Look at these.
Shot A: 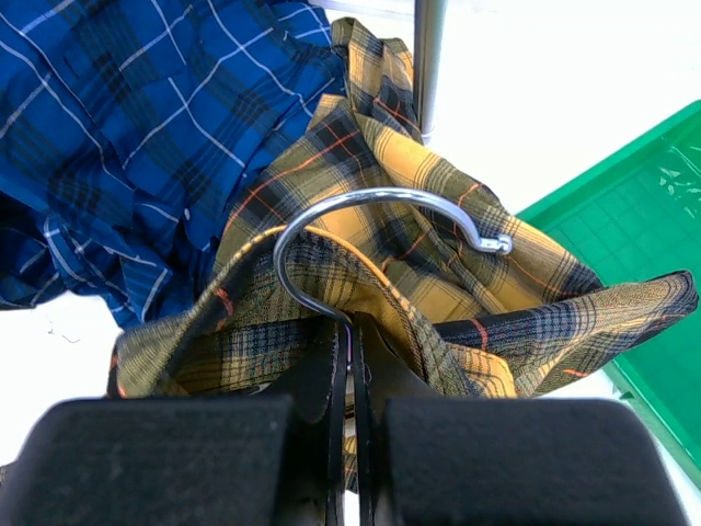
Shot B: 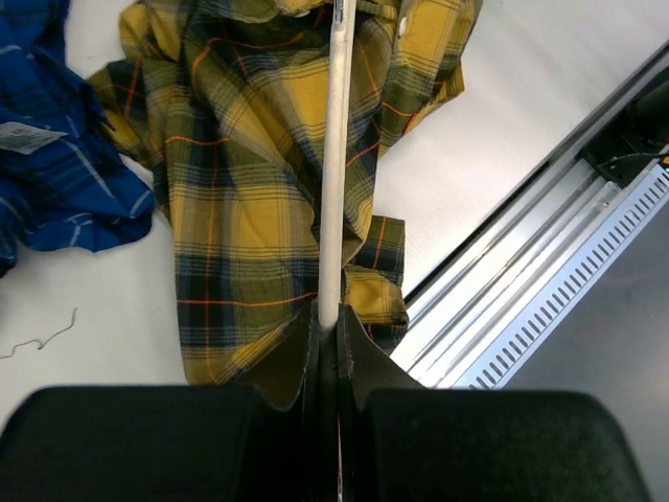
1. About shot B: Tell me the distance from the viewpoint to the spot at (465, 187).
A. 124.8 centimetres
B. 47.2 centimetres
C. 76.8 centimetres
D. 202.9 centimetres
B
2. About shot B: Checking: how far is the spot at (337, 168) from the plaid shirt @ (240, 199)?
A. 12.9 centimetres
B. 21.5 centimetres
B
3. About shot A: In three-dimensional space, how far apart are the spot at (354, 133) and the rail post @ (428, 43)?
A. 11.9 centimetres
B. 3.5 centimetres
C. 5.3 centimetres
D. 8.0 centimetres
A
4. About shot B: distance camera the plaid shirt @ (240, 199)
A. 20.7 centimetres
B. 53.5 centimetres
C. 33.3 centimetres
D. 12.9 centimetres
C
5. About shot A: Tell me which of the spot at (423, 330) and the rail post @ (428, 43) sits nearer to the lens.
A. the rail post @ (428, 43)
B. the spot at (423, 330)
B
